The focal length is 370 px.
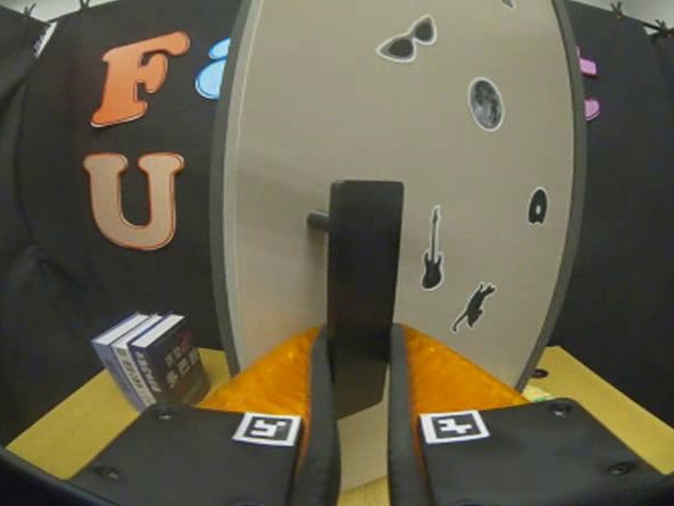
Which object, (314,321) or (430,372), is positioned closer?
(430,372)

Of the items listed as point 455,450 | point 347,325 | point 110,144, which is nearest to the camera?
point 455,450

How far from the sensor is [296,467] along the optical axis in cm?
7.2

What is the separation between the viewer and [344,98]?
0.156 metres

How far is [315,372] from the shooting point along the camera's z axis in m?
0.124

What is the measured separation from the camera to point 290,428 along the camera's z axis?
8.6cm

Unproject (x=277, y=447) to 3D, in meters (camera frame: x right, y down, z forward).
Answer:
(-0.015, 0.054, 0.078)

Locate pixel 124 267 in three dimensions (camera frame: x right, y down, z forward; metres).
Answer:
(-0.503, 0.055, 0.782)

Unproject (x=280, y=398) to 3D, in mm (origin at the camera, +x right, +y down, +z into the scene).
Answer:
(-18, 52, 106)

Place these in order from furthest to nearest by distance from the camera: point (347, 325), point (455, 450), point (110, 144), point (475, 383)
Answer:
point (110, 144) → point (347, 325) → point (475, 383) → point (455, 450)

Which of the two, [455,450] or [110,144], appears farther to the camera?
[110,144]

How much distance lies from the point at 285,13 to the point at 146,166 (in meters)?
0.727

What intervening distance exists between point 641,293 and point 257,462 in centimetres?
107.0

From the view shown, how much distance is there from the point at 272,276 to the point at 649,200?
3.274 ft

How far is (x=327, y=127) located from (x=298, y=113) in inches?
0.63

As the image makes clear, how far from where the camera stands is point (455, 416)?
0.275 feet

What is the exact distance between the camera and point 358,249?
0.141 metres

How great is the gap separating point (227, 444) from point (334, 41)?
0.181 m

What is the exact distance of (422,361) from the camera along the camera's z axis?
0.128 metres

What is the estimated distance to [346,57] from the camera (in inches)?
5.95

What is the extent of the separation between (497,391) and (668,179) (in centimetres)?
104.9

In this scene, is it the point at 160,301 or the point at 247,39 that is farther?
the point at 160,301

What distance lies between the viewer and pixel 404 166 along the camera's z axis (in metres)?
0.181
